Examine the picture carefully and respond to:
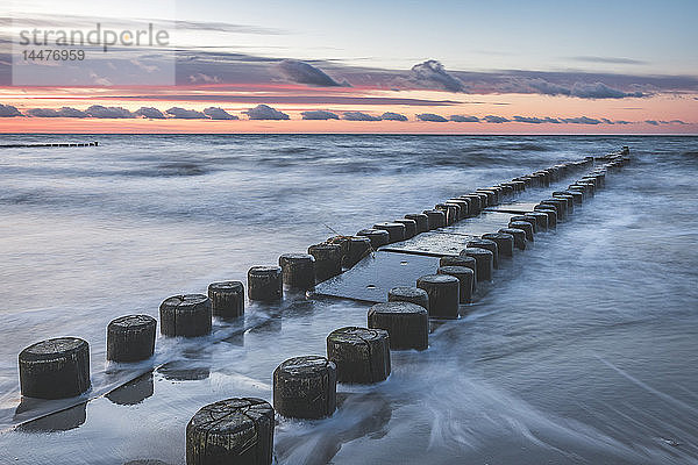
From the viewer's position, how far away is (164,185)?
68.2 feet

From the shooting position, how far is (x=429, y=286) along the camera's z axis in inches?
182

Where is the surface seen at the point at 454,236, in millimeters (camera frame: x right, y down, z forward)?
(1358, 53, 7820)

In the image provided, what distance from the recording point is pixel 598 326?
476 centimetres

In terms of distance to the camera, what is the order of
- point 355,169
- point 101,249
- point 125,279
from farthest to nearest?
point 355,169 > point 101,249 > point 125,279

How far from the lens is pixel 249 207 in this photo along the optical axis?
557 inches

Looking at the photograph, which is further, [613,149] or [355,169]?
[613,149]

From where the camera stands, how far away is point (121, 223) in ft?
37.3

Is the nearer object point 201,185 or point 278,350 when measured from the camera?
point 278,350

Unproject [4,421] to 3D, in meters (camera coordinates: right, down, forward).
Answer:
(-1.73, 0.95, 3.03)

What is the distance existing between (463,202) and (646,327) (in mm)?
4915

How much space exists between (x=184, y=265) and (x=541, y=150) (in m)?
52.8

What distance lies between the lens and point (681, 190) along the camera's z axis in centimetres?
1809

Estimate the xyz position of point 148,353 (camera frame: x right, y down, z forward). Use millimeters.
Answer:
(-1236, 749, 3736)

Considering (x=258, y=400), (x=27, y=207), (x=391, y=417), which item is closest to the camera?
(x=258, y=400)

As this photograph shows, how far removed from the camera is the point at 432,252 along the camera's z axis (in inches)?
261

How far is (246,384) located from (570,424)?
5.81 feet

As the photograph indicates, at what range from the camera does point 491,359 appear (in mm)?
3992

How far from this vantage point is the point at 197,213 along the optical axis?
1300 centimetres

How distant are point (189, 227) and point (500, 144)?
66.1m

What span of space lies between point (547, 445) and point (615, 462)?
300mm

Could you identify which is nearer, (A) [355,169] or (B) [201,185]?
(B) [201,185]

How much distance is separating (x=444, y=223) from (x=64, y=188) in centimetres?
1457
